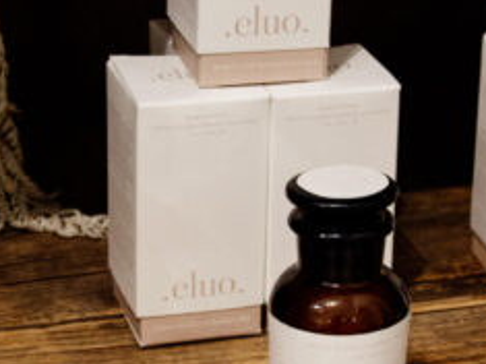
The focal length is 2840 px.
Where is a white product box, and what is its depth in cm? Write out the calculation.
Location: (183, 201)
Edges: (170, 54), (197, 340)
Size in the image = √((197 − 170)² + (340 − 54)²) = 287 px
Real size ≈ 10.6 cm
Distance from the camera = focal length × real size ÷ size in the image = 2840 × 10.6 ÷ 287 = 104.9 cm
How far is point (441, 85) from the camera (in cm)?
124.9
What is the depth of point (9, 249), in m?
1.131
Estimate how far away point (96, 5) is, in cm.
119.6
